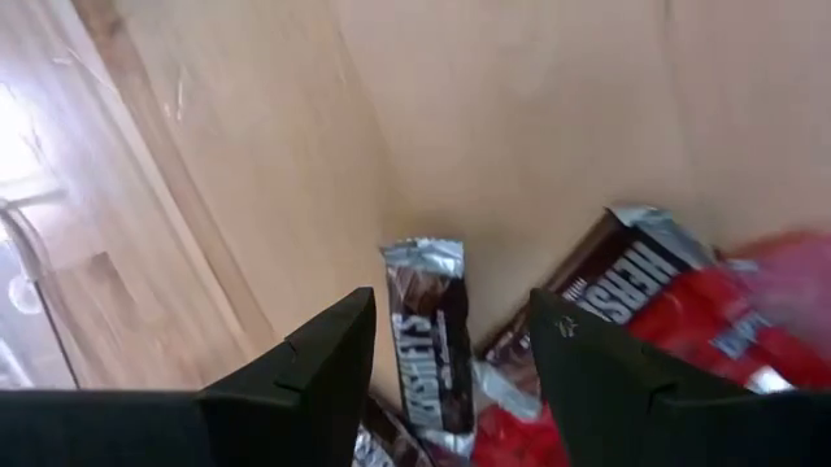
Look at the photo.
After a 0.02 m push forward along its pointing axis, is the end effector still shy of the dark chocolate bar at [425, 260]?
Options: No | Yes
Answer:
Yes
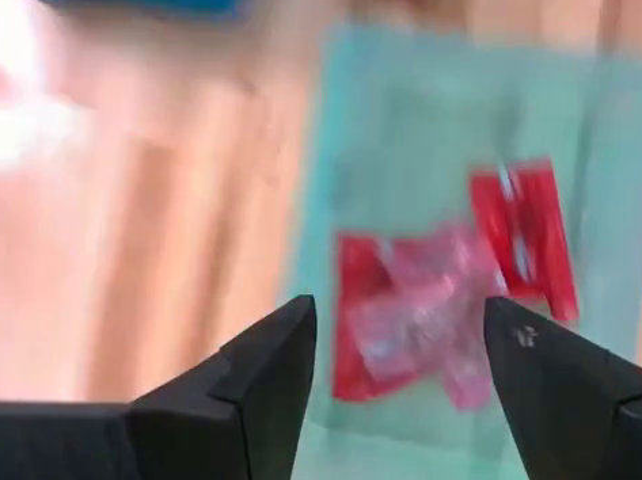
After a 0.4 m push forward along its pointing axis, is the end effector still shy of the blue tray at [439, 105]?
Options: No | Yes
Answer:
No
